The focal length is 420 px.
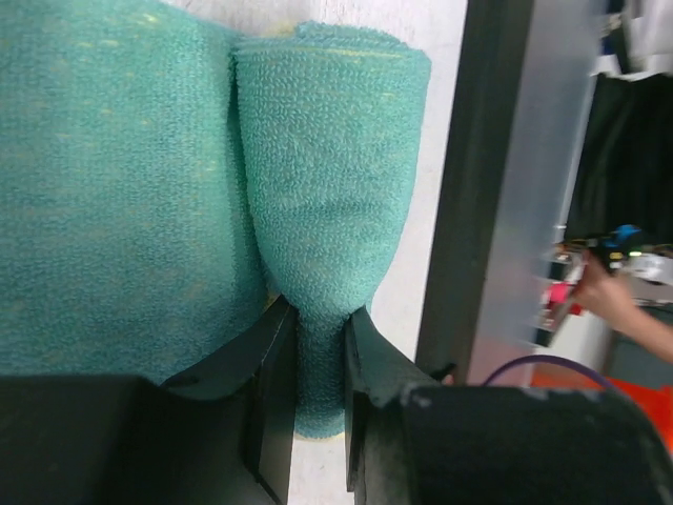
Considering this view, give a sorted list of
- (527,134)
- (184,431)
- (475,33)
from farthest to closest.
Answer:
(527,134) → (475,33) → (184,431)

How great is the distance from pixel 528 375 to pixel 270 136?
825mm

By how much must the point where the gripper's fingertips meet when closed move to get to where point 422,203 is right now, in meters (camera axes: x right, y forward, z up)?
(0.057, 0.097, 0.049)

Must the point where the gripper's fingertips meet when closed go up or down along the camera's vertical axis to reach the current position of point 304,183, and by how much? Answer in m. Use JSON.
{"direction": "up", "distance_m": 0.037}

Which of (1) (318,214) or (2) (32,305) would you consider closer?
(2) (32,305)

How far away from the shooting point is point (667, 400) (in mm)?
972

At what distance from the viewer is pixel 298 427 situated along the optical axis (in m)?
0.132

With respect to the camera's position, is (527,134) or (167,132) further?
(527,134)

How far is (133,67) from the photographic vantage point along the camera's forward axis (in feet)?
0.315

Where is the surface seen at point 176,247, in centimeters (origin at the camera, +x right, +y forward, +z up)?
(-4.3, 11.3, 0.3)

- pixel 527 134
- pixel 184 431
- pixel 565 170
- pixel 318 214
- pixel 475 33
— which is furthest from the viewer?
pixel 565 170

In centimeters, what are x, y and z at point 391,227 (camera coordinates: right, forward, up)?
(1.7, 12.2, 0.9)

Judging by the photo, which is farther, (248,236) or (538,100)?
(538,100)

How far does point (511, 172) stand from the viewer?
1.275 ft

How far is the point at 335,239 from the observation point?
0.379ft

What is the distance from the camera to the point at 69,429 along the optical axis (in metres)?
0.031

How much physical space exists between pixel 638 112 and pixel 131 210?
1109 mm

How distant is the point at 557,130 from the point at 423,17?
409mm

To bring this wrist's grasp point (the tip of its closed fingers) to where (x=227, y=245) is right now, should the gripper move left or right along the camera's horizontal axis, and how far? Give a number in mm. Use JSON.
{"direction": "left", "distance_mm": 27}

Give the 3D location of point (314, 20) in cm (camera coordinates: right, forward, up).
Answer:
(-0.7, 14.6, 8.4)

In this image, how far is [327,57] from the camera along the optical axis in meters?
0.099

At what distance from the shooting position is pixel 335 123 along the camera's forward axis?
10.5 cm

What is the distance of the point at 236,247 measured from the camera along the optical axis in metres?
0.129

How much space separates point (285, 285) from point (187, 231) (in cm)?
3.2

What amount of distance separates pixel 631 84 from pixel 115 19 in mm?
1135

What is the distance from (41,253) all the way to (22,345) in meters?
0.021

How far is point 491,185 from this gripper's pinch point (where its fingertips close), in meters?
0.256
